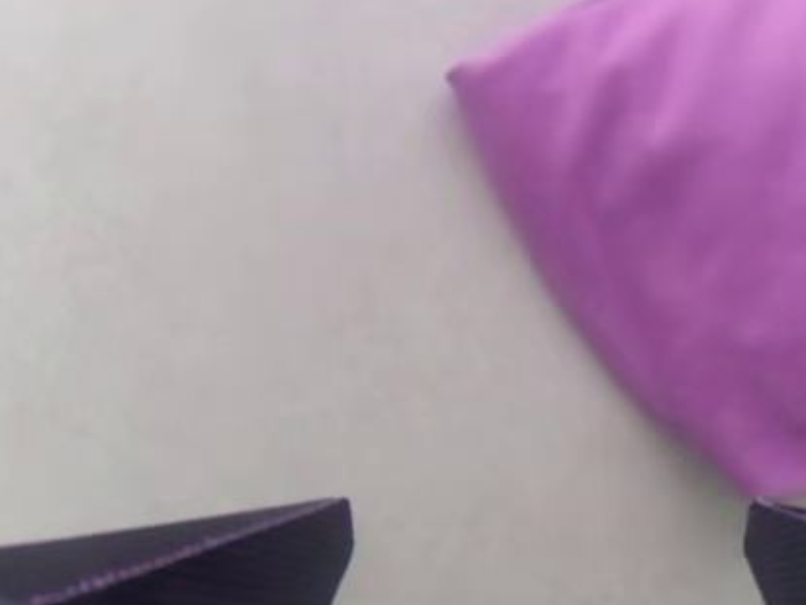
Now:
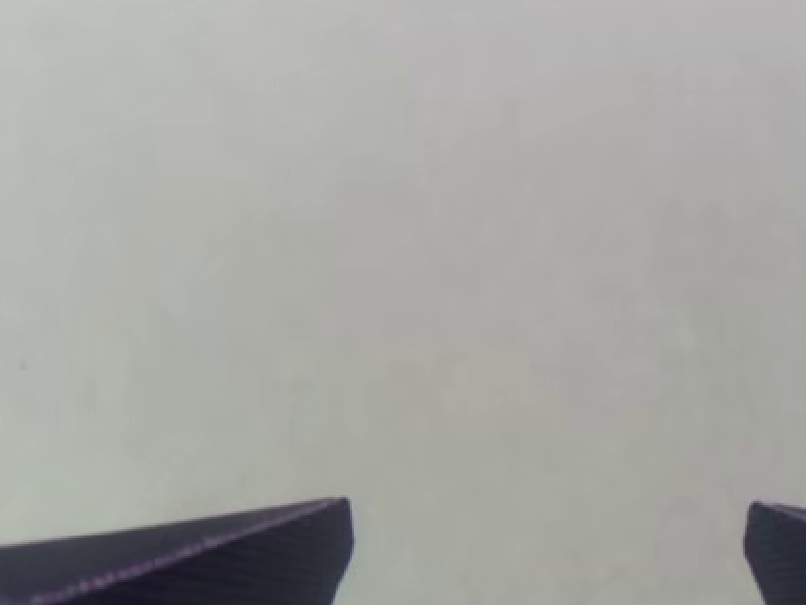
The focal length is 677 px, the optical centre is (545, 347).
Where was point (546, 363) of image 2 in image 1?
out of view
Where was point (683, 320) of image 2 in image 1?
out of view
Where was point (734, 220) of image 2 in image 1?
[659, 521]
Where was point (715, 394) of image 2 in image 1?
out of view
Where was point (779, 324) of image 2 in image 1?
out of view
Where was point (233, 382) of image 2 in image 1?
out of view
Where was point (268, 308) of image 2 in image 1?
out of view
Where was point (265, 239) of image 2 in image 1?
out of view
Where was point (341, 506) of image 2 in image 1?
on the gripper
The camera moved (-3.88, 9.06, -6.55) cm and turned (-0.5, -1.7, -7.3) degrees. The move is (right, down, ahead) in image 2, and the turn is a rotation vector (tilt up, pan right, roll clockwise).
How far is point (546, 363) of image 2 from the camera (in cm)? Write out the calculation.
Match in image 1: out of view, so can't triangulate
Estimated depth: about 20.3 cm
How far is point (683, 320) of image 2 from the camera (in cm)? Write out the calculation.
Match in image 1: out of view, so can't triangulate
Estimated depth: about 22.1 cm
